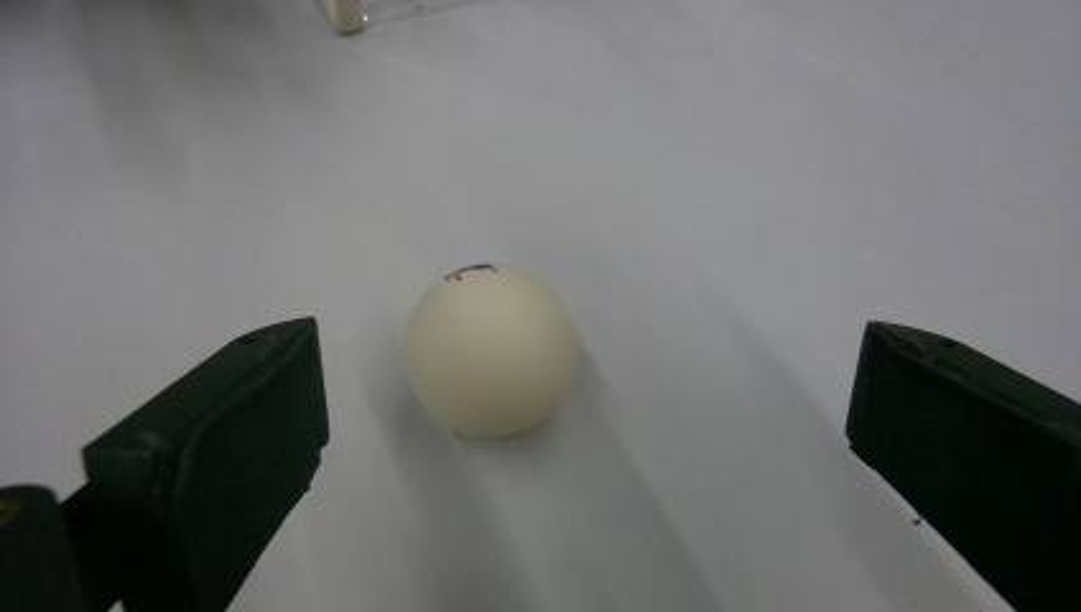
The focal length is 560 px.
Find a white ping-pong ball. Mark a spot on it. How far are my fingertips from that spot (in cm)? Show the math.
Where the fingertips would meet: pixel (583, 337), depth ≈ 11.2 cm
White ping-pong ball: pixel (493, 350), depth ≈ 11.3 cm
Ahead = object depth − fingertip depth = 11.3 − 11.2 = 0.1 cm
Right of the fingertips ≈ -1.8 cm
Down from the fingertips ≈ 0.3 cm
Total distance = √(ahead² + right² + down²) = √(0.1² + (-1.8)² + 0.3²) = 1.8 cm
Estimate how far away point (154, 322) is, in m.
0.15
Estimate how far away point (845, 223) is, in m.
0.18
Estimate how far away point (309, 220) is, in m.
0.17
